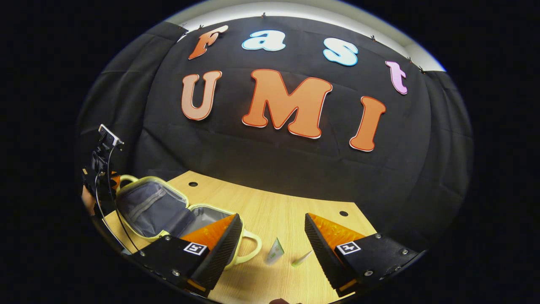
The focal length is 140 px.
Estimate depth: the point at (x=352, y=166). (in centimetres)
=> Approx. 61.5cm.
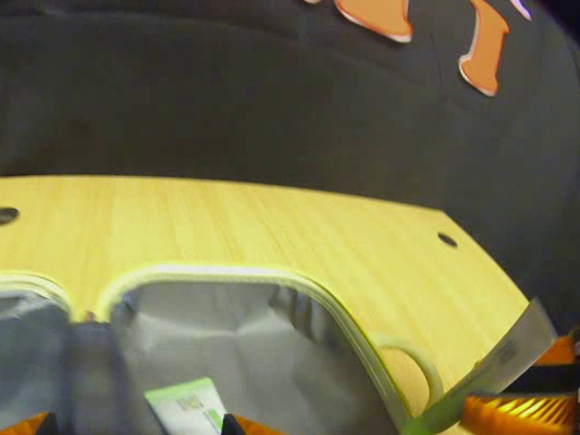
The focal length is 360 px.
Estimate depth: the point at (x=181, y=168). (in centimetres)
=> Approx. 59.1cm.
